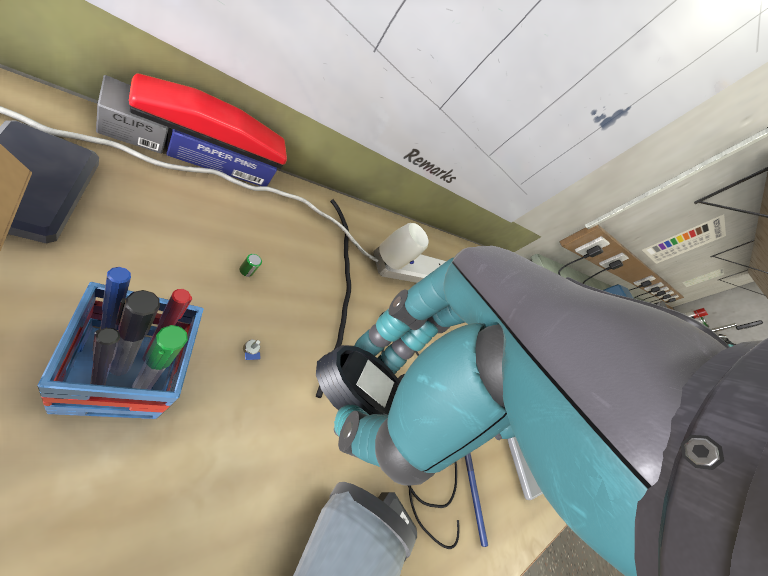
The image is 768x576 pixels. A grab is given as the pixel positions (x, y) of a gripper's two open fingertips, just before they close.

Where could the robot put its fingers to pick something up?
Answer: [[233, 350], [268, 349]]

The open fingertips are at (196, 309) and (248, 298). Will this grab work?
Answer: No

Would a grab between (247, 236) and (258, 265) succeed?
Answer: No

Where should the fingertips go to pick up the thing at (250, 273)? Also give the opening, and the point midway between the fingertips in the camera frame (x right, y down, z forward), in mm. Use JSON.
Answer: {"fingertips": [[233, 259], [262, 278]], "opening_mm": 39, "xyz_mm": [-167, -23, 384]}

